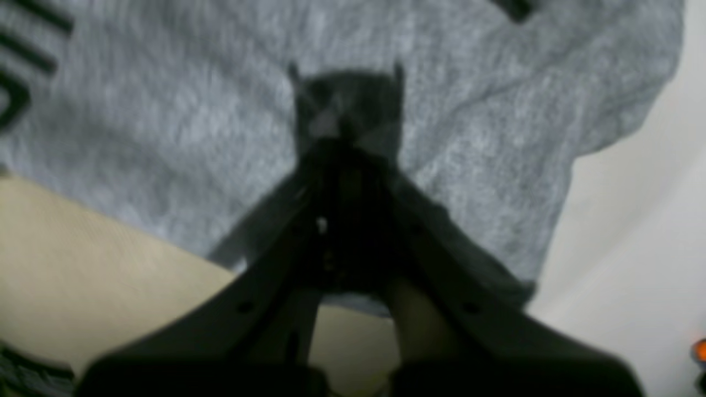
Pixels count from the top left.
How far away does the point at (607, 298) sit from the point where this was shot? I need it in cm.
Approximately 18.6 cm
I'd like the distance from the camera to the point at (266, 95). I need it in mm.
Approximately 94 mm
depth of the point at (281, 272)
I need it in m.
Approximately 0.068 m
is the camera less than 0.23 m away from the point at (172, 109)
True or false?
True
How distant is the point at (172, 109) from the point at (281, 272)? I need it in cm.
Approximately 6.6 cm
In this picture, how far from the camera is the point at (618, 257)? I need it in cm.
Approximately 16.4 cm
